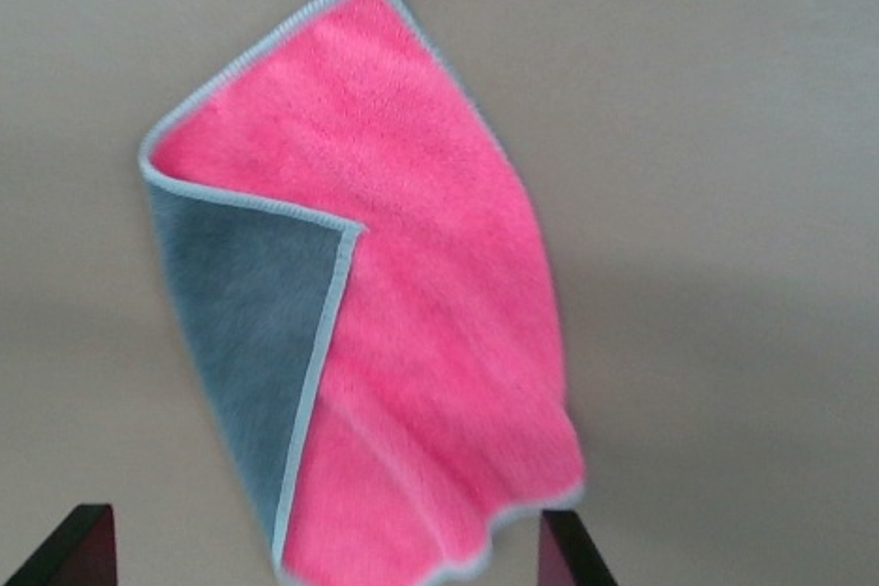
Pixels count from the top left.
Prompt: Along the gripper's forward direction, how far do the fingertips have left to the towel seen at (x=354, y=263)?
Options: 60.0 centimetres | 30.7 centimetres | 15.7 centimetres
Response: 15.7 centimetres

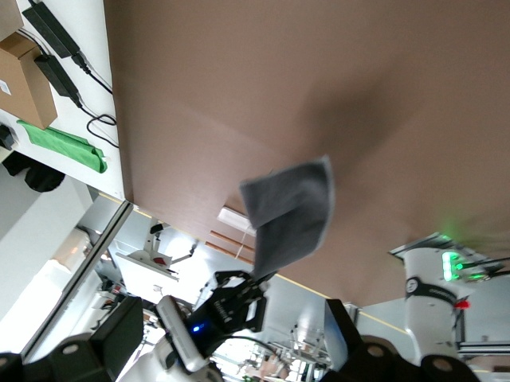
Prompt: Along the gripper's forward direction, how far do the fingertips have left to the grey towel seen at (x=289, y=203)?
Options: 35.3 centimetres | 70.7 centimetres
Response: 35.3 centimetres

